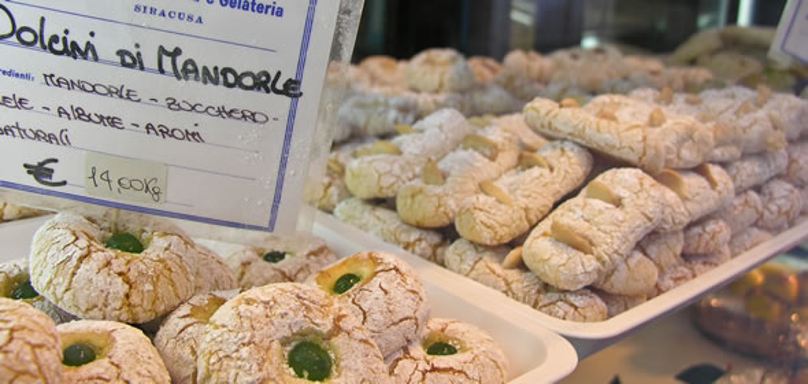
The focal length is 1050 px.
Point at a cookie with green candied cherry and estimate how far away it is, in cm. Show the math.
Pixel: (378, 296)
Edges: (333, 264), (422, 329)
Size in the image = sqrt((422 - 333)^2 + (329 - 264)^2) = 110 px
True size ≈ 3.9 cm
Depth = focal length * true size / size in the image = 1050 * 3.9 / 110 = 37.2 cm
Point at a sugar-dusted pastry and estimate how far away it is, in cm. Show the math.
Pixel: (112, 266)
Edges: (30, 258), (202, 277)
Size in the image = sqrt((202 - 30)^2 + (277 - 258)^2) = 173 px
True size ≈ 5.7 cm
Depth = focal length * true size / size in the image = 1050 * 5.7 / 173 = 34.6 cm
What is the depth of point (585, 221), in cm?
43.2
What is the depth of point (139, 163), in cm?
37.2
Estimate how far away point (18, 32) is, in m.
0.355
